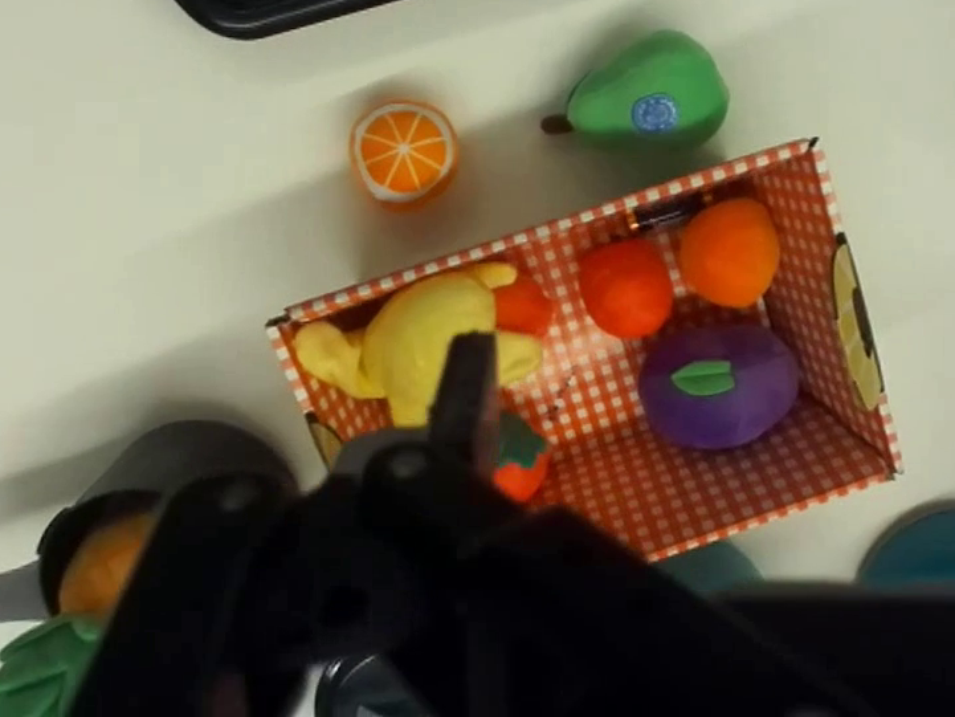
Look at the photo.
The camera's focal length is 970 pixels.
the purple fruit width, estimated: 8.3 cm
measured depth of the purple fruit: 49.6 cm
